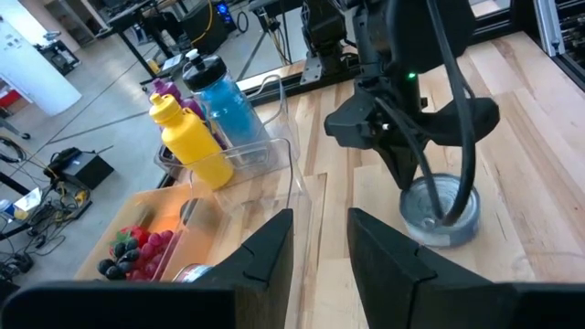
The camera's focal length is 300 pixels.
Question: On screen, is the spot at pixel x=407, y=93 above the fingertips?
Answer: yes

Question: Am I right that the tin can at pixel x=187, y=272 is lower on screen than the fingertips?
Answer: yes

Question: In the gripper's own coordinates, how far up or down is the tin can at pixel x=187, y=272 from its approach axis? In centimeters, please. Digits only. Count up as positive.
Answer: -17.3

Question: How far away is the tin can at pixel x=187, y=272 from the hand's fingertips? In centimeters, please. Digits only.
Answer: 28.2

